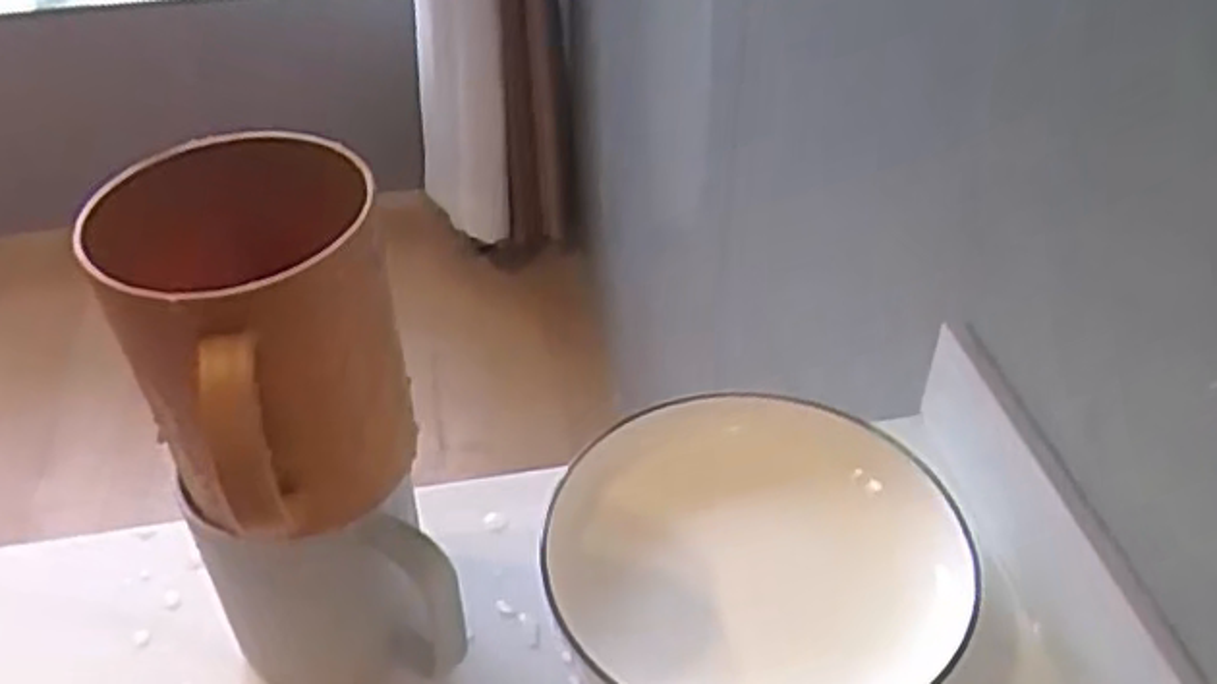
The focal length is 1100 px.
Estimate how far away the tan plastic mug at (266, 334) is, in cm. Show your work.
Edges: (243, 131), (243, 533)
Actual size: about 12.6 cm
Size in the image = 533 - 131 = 402 px
Depth = focal length * actual size / size in the image = 1100 * 12.6 / 402 = 34.5 cm
